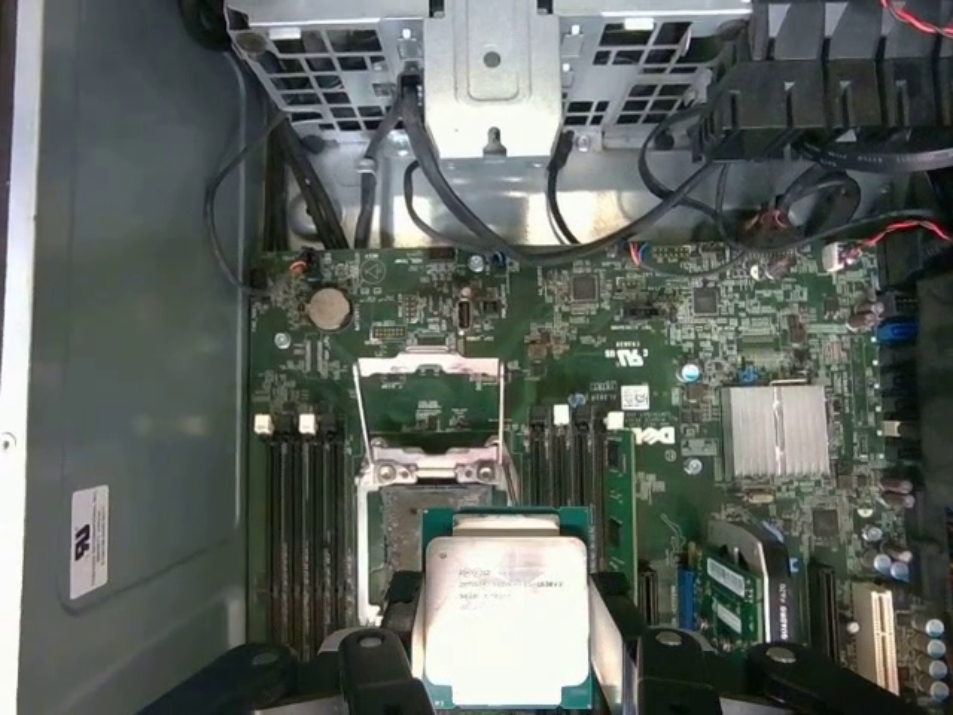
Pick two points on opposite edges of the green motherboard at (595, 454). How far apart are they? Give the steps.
Real span ≈ 30.0 cm
Edge pixels: (249, 452), (883, 457)
Span in pixels = √((883 − 249)² + (457 − 452)²) = 634 px
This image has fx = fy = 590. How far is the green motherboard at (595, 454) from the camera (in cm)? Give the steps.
Distance = focal length × real span / span in pixels = 590 × 30.0 / 634 = 27.9 cm
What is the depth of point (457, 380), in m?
0.283
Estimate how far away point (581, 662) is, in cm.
15.3
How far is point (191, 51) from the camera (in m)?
0.236
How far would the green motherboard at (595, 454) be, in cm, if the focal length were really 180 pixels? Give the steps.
Distance = focal length × real span / span in pixels = 180 × 30.0 / 634 = 8.5 cm
